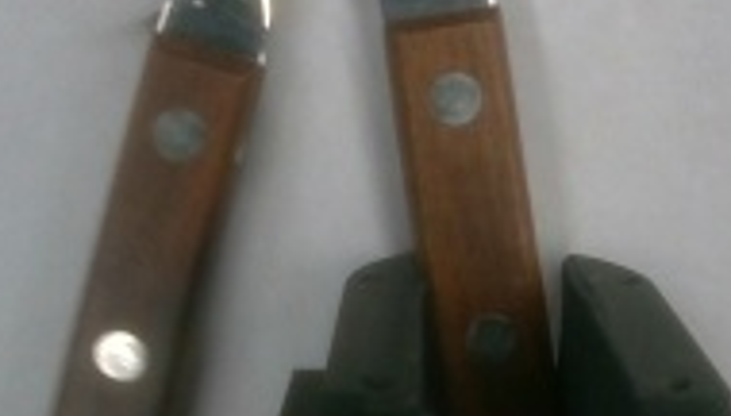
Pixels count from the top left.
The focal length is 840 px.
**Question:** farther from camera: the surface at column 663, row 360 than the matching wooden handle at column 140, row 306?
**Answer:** no

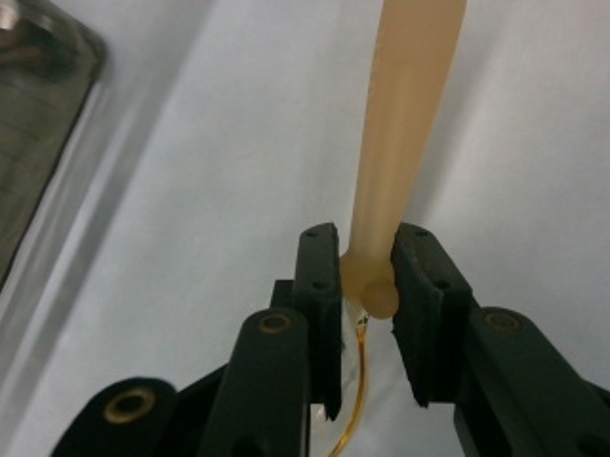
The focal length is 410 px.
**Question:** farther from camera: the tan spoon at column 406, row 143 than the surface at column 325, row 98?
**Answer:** no

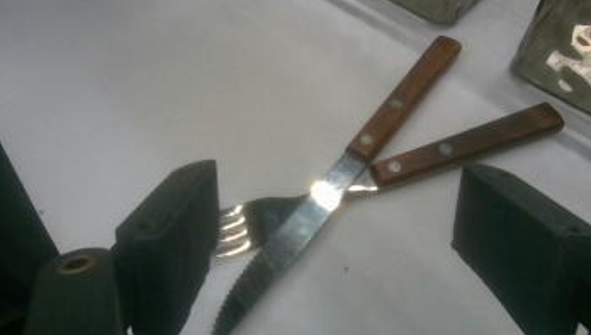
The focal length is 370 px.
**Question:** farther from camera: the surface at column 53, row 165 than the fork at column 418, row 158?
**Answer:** yes

